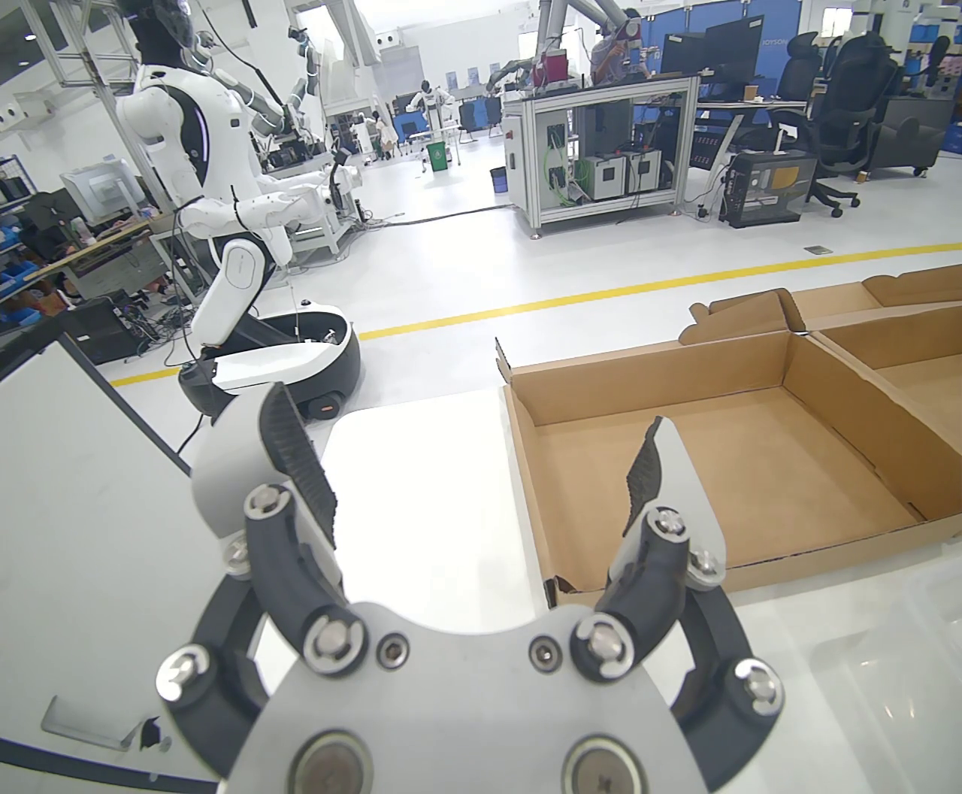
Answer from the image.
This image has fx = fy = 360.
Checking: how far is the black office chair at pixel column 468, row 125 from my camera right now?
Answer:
5.474 meters
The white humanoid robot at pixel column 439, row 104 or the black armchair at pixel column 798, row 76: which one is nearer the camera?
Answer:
the black armchair
